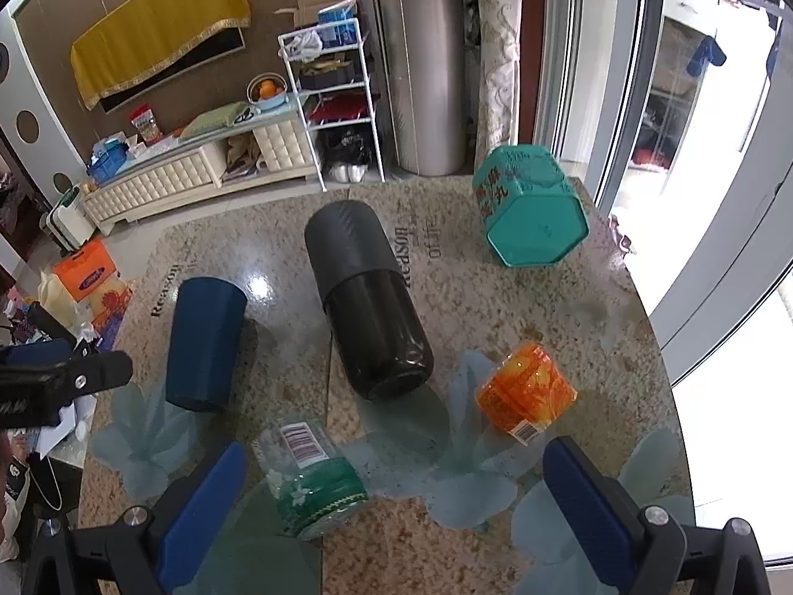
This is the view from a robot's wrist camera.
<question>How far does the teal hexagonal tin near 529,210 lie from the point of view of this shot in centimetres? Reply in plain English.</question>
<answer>About 29 cm from the camera.</answer>
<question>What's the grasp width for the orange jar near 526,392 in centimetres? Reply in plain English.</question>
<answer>About 6 cm, judging by the image.</answer>
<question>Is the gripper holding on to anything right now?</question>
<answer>No, its jaws are open and nothing is between them.</answer>
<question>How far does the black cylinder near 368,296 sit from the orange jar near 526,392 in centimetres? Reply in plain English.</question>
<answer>It comes to 13 cm.</answer>
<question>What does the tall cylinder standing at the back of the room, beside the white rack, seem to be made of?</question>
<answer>Shiny metal, by the look of it</answer>
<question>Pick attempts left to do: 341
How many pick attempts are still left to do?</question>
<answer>There are 341 pick attempts left to do.</answer>
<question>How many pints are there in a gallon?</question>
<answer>Eight pints</answer>
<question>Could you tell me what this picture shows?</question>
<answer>A robot gripper hovers over a speckled, flower-patterned tabletop holding several containers, in a room with a low cabinet, a white shelf rack and a bright glass doorway.</answer>
